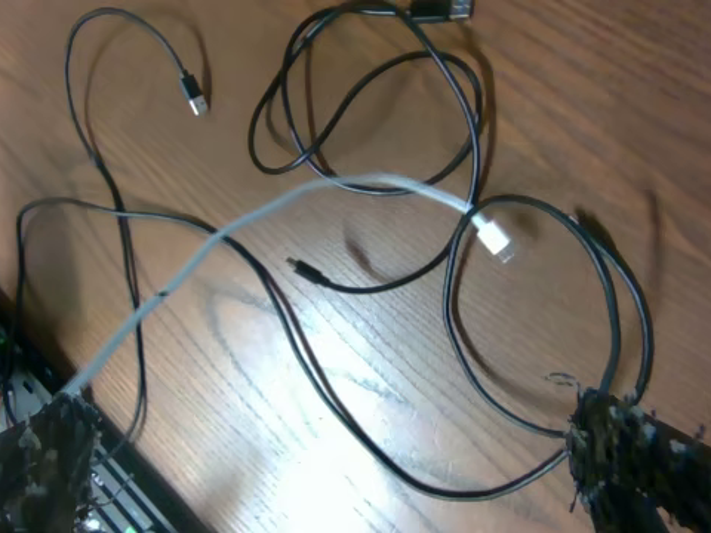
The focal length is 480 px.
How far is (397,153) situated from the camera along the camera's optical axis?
33.8 cm

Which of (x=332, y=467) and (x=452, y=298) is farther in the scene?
(x=332, y=467)

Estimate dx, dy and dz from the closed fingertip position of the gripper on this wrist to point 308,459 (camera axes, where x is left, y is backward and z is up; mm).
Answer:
(29, -270, -113)

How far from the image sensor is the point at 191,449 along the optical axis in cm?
39.8

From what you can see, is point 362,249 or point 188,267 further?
point 188,267

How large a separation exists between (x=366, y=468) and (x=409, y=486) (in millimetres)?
32

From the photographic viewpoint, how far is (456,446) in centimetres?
33.1

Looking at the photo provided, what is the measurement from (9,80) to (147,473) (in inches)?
16.09

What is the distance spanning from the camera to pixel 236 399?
1.258ft

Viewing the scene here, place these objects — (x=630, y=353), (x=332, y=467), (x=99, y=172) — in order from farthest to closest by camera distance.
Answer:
(x=99, y=172), (x=332, y=467), (x=630, y=353)

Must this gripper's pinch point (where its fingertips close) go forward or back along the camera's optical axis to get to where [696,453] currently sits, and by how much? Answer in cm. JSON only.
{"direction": "back", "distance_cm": 2.4}

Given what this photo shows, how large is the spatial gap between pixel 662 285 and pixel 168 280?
35.7cm

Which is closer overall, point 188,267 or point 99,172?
point 188,267

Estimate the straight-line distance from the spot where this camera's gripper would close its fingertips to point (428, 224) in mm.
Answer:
252

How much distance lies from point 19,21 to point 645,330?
0.598 metres

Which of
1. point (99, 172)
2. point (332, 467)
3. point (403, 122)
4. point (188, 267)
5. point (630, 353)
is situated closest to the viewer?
point (630, 353)

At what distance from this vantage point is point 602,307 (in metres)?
0.302

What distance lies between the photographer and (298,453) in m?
0.368

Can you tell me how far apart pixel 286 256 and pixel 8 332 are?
298mm

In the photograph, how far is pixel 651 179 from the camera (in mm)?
293

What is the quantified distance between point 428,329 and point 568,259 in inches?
3.86

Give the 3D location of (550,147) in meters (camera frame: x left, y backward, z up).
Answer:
(-0.121, -0.308, 0.075)

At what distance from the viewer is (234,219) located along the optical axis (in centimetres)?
37.9

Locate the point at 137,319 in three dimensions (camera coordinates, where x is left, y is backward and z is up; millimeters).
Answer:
(192, -409, -46)

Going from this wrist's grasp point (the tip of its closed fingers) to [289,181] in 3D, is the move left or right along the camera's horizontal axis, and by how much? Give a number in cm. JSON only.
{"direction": "left", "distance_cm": 4.3}

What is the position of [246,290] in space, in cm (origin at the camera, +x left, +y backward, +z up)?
(8.7, -37.8, -1.9)

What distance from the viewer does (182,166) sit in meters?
0.393
